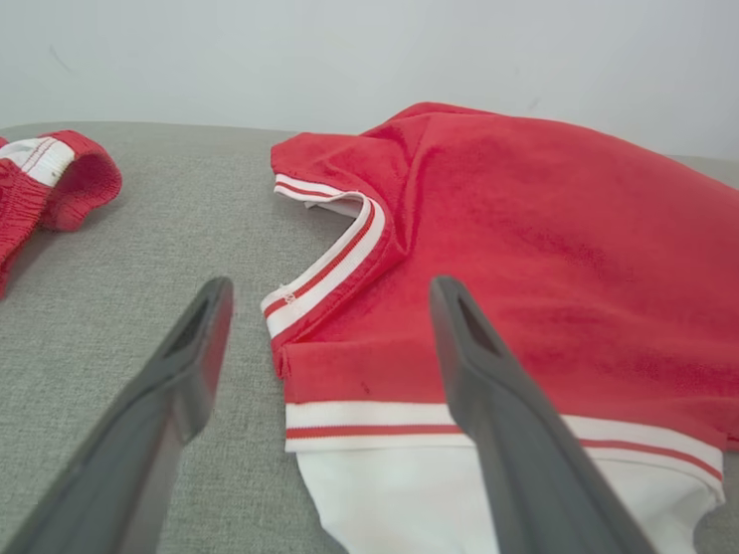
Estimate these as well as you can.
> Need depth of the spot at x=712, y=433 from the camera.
about 20.3 cm
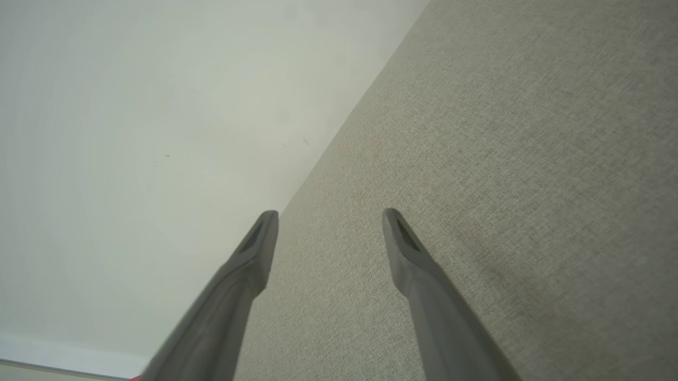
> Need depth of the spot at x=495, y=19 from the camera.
about 20.5 cm
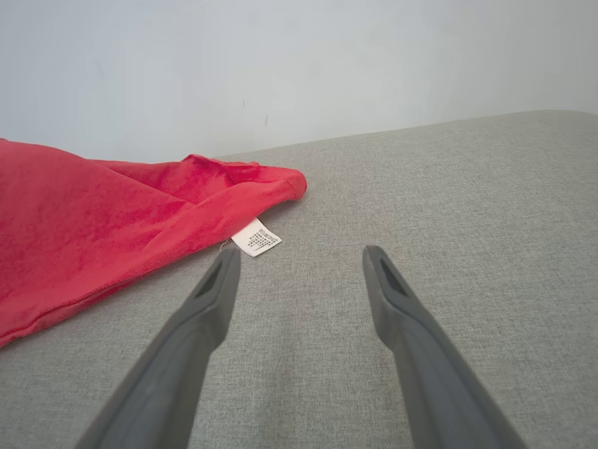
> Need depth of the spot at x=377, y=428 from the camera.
about 12.6 cm
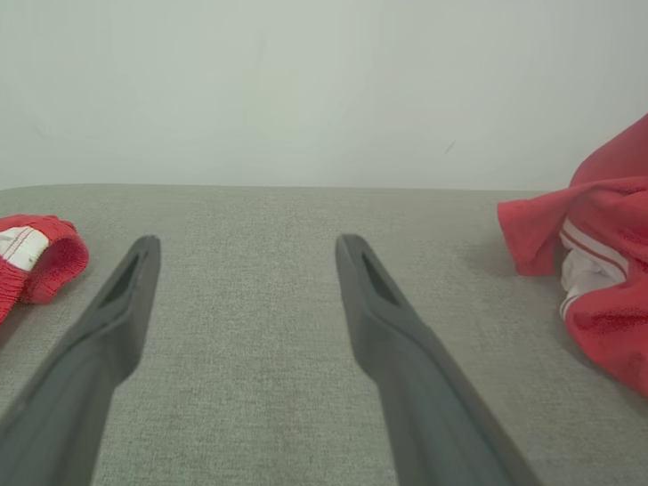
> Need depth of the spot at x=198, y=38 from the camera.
about 53.8 cm
